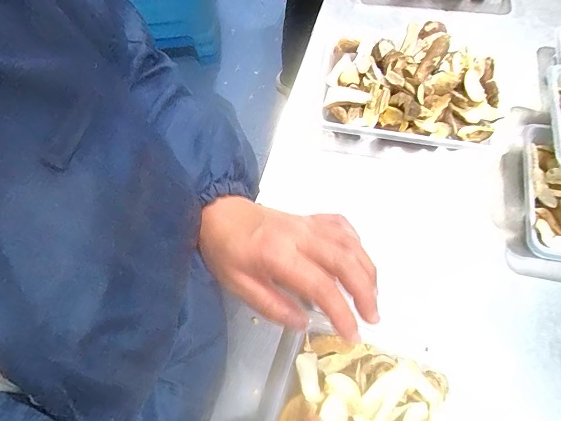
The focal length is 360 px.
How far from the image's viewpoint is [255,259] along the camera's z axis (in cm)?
26.0

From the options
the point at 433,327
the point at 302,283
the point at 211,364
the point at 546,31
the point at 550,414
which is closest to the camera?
the point at 302,283

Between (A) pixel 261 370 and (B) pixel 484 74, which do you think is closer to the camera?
(A) pixel 261 370

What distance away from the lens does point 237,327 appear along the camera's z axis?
0.34m

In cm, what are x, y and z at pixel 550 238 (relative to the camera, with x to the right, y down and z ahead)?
(25.8, 2.7, 34.3)

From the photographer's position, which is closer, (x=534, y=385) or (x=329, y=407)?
(x=329, y=407)

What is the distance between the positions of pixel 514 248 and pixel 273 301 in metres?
0.27

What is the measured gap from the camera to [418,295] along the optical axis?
1.326 feet

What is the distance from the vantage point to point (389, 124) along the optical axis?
379 millimetres

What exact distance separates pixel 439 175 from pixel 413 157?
0.04m

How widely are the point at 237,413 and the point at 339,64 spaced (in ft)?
1.25

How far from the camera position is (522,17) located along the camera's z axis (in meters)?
0.48

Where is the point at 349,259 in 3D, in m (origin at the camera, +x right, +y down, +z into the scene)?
(0.049, 0.035, 0.252)

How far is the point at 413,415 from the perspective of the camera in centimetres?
29.1

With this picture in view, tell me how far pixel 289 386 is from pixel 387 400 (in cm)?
8.0

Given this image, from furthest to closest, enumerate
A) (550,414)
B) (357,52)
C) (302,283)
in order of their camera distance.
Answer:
(357,52) > (550,414) > (302,283)

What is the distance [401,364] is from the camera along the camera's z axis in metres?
0.30

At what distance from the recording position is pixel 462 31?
50.9cm

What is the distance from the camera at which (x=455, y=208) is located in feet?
1.33

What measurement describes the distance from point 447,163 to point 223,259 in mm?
282

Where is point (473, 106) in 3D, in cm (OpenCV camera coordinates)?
(21.6, -11.6, 39.9)

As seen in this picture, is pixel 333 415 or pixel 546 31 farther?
pixel 546 31
